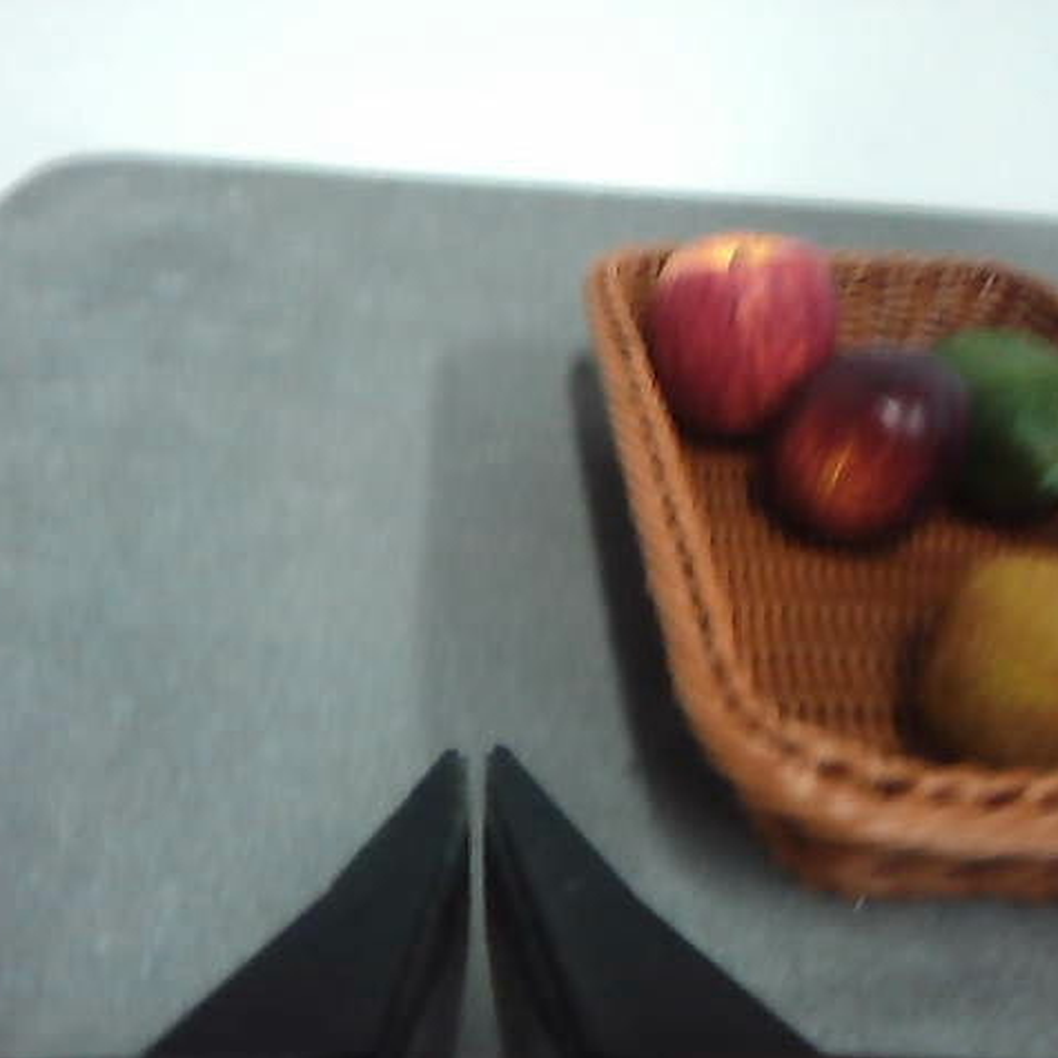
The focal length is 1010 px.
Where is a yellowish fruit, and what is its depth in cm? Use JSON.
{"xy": [1050, 658], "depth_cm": 23.2}
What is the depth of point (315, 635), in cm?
30.0
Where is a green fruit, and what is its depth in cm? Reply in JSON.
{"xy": [1023, 417], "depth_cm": 32.8}
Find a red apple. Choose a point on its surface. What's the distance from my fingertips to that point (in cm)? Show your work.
Where the fingertips would meet: pixel (485, 777), depth ~ 12.3 cm
Red apple: pixel (740, 330), depth ~ 35.1 cm
Forward = object depth - fingertip depth = 35.1 - 12.3 = 22.8 cm
Right of the fingertips ~ 9.0 cm
Down from the fingertips ~ -10.0 cm
Total distance = sqrt(forward**2 + right**2 + down**2) = sqrt(22.8**2 + 9.0**2 + (-10.0)**2) = 26.5 cm
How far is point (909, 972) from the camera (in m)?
0.22
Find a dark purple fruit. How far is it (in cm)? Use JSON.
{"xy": [865, 442], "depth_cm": 30.8}
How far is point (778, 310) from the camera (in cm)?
35.0
